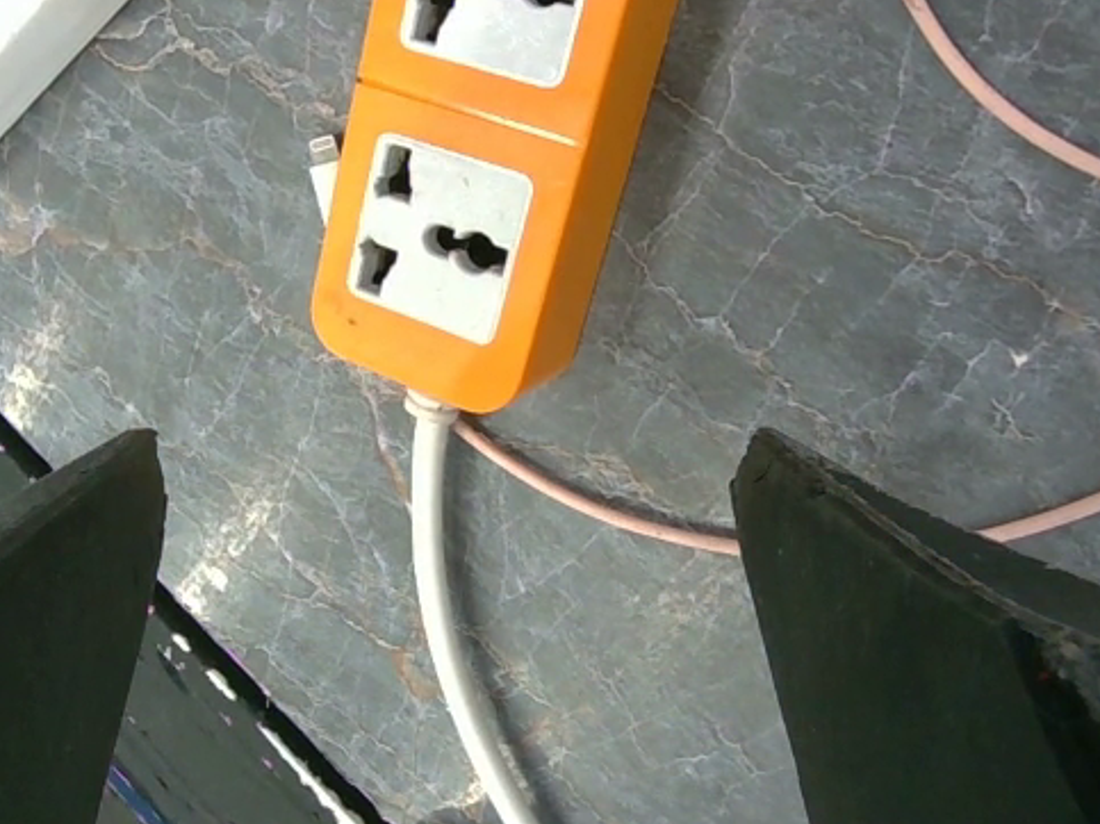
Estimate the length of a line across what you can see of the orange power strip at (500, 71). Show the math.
Physical span ≈ 5.4 cm
Edges: (368, 35), (645, 111)
Apparent span = sqrt((645 - 368)^2 + (111 - 35)^2) = 287 px
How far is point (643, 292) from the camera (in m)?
0.206
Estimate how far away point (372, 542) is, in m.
0.247
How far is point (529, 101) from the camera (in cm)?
17.6
